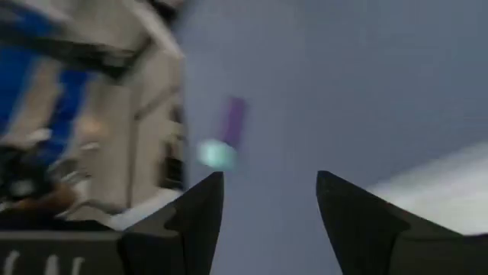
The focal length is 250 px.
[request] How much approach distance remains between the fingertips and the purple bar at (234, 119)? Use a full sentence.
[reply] The purple bar at (234, 119) lies ahead of the gripper tips, along the gripper axis, by 0.264 meters.
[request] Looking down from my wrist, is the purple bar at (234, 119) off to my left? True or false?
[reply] True
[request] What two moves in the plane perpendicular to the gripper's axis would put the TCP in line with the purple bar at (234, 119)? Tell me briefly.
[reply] Shift 0.026 meters left and 0.047 meters down.
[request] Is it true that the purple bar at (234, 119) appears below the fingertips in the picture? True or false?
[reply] False.
